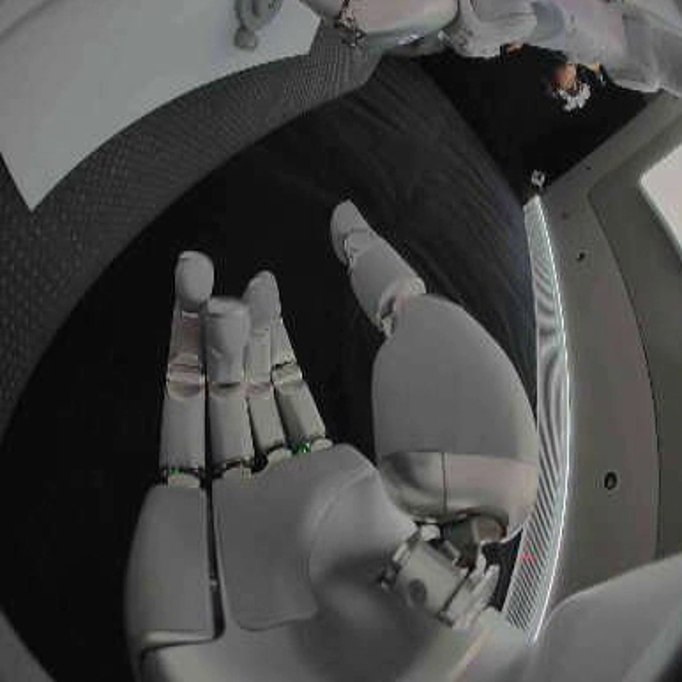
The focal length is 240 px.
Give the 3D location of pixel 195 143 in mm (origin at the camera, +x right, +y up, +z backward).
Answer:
(-177, 188, -212)

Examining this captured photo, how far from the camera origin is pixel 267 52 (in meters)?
0.19

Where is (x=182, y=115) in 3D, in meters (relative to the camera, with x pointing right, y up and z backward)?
(-0.165, 0.184, -0.166)

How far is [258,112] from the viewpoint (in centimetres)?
28.0

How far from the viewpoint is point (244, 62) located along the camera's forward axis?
0.581ft

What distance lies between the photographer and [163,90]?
0.12 meters

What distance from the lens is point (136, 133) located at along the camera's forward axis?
130 mm

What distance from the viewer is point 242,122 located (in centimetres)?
26.6

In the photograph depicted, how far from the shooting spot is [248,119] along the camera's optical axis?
0.27 metres

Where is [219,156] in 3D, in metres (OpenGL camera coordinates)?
(-0.177, 0.213, -0.275)

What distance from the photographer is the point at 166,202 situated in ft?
0.77

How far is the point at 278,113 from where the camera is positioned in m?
0.33

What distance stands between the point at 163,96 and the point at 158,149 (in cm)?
5.2
